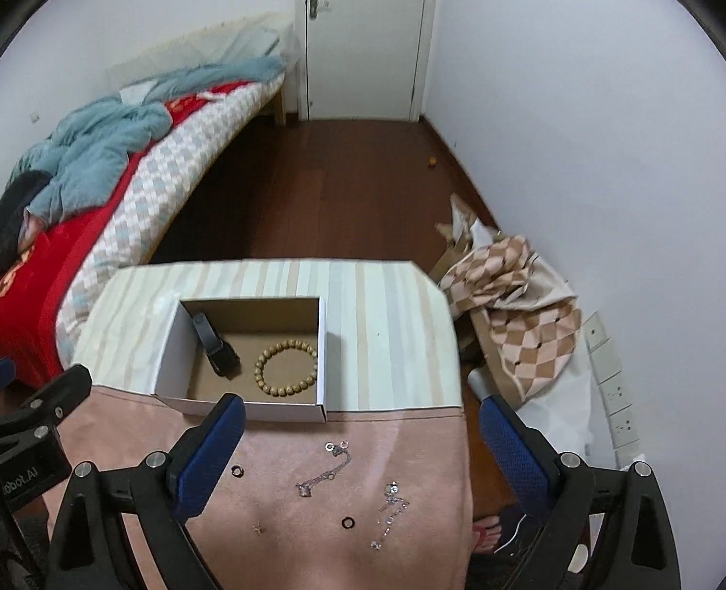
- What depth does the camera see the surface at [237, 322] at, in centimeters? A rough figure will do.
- ~34 cm
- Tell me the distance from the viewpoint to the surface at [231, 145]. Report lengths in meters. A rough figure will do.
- ~1.65 m
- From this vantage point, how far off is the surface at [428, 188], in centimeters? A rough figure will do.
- ~139 cm
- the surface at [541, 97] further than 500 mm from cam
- Yes
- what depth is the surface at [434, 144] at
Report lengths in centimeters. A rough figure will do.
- ~176 cm
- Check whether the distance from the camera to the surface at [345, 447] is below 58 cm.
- Yes
